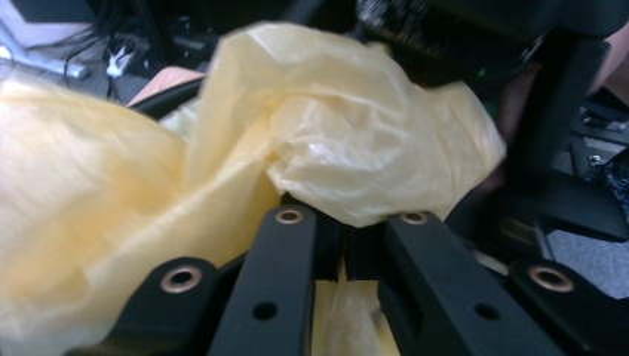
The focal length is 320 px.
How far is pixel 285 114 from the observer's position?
9.3 cm

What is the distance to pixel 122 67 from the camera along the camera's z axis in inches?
60.87

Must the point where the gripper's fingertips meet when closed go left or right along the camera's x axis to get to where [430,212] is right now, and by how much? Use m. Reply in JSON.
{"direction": "right", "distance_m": 0.026}

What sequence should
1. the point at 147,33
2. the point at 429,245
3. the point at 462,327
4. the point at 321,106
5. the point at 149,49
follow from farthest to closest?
the point at 149,49 → the point at 147,33 → the point at 321,106 → the point at 429,245 → the point at 462,327

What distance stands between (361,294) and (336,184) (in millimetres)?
34

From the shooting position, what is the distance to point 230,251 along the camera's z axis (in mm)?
102

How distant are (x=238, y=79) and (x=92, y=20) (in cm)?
201.4

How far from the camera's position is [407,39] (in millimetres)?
87

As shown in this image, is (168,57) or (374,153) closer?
(374,153)

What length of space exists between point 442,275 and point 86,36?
2153 millimetres

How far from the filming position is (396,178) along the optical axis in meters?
0.086

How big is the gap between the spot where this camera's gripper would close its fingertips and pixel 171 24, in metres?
1.881

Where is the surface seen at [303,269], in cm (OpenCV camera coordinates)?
(-0.2, 1.8, 6.3)

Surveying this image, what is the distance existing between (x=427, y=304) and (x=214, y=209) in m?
0.065

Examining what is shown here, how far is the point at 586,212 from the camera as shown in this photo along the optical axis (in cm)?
41.2

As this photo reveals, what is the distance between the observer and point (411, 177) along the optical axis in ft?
0.284

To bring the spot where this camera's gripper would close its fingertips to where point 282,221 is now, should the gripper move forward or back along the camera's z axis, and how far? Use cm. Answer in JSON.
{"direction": "back", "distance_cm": 2.8}

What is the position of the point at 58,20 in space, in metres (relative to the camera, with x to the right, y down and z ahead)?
(-1.267, -0.784, 1.584)

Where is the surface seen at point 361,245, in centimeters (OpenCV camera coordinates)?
(1.3, 1.9, 8.9)

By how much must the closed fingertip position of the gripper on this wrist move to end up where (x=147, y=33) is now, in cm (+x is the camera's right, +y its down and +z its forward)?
(-79.8, -68.5, 141.3)

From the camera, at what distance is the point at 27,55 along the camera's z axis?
1.580 metres

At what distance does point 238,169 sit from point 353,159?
0.034 metres

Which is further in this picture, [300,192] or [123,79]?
[123,79]

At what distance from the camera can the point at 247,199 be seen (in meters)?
0.097

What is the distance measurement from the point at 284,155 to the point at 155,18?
177.1 centimetres

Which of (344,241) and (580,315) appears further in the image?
(344,241)

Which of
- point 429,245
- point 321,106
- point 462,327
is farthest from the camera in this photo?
point 321,106
